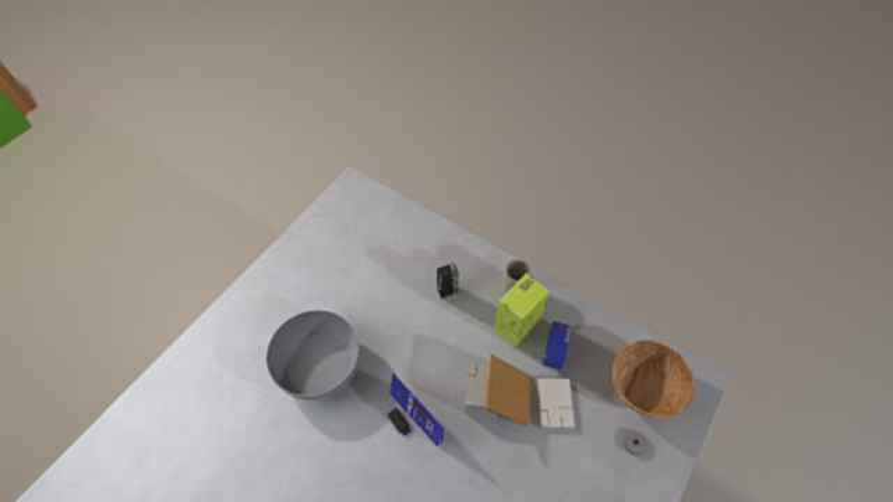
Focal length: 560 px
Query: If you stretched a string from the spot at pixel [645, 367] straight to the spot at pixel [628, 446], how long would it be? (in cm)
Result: 15.3
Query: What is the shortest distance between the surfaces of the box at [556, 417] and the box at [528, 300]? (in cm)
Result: 7.4
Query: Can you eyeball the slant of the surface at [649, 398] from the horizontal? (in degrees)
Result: 1
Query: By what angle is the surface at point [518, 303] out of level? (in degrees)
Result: 1
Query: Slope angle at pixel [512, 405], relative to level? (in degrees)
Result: 46
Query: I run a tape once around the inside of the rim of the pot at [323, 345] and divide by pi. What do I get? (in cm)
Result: 15.8
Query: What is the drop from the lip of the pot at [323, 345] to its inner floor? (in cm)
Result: 6.2
